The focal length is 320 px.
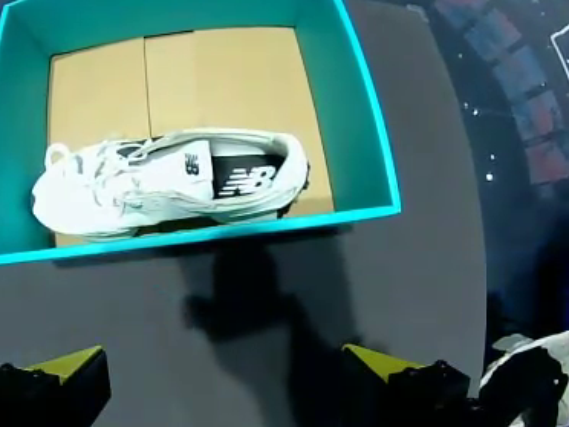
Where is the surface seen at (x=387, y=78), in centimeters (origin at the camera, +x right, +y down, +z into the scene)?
(16.5, -20.6, 45.4)

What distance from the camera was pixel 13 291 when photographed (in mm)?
302

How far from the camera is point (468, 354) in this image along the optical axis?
443 millimetres

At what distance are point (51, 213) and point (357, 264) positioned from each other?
362mm

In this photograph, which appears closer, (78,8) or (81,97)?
(78,8)

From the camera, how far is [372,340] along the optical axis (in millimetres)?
403

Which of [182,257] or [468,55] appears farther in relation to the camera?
[468,55]

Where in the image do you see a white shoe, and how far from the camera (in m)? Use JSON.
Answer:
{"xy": [162, 182], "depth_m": 0.263}

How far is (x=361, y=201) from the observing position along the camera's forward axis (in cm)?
32.9

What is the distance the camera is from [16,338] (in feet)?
0.965

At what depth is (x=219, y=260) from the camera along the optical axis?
369 millimetres

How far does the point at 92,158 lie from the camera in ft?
0.893

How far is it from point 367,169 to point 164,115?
246mm

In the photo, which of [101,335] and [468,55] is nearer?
[101,335]

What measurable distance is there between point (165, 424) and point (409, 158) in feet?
1.611

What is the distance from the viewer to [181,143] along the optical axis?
0.276 meters

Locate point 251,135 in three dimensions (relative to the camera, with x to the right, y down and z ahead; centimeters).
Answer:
(-2.9, -7.2, 29.4)

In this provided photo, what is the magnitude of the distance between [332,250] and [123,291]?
260 millimetres
